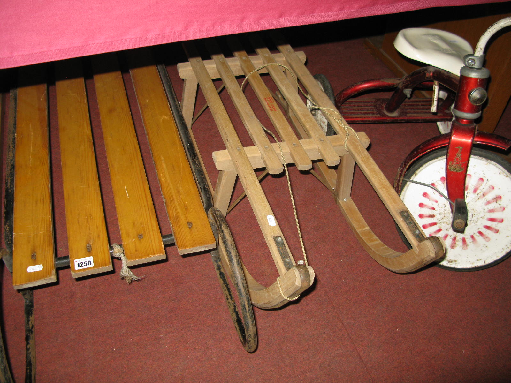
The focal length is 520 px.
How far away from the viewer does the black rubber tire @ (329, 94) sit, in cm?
154.2 centimeters.
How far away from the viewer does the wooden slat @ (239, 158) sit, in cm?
122.5 centimeters.
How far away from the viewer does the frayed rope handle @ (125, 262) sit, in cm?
115.8 centimeters.
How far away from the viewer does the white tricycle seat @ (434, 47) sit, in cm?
141.4 centimeters.
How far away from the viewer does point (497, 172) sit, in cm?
140.3 centimeters.
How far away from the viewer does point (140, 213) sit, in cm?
120.7 centimeters.
